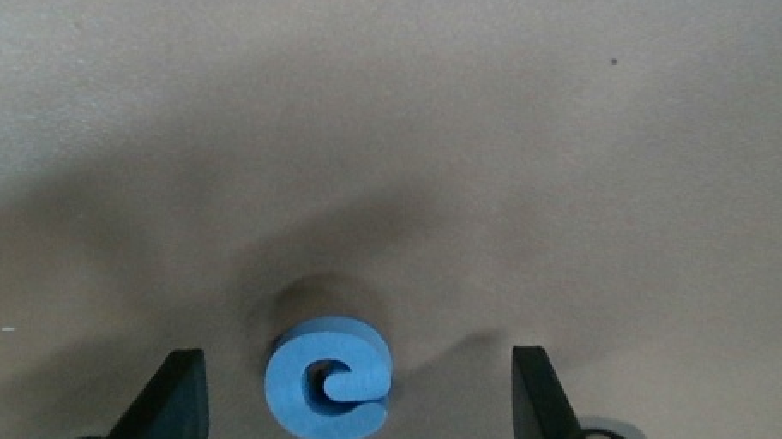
The blue letter near (331, 379) appears at a camera distance of 0.164 metres.
Centering the tool tip on the blue letter near (331, 379) calls for a sideways translation of 0.006 metres left.
